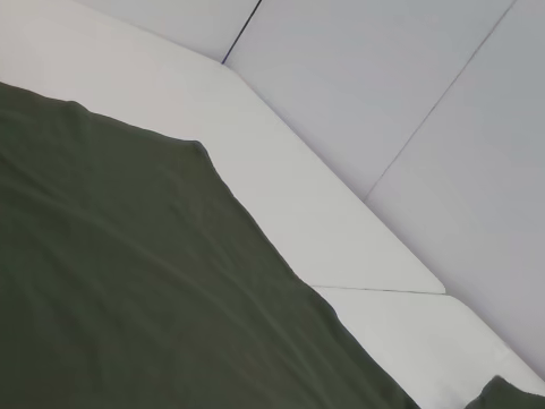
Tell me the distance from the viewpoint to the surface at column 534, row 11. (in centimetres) around 85.0 centimetres
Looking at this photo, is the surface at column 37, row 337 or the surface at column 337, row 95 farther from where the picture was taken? the surface at column 337, row 95
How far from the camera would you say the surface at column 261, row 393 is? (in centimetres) around 45.6 centimetres
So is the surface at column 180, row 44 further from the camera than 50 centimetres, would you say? yes
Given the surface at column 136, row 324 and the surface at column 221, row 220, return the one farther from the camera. the surface at column 221, row 220
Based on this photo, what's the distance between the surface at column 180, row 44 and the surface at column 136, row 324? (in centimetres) around 74.1 centimetres
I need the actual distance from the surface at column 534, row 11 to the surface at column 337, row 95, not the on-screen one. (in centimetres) around 29.9 centimetres
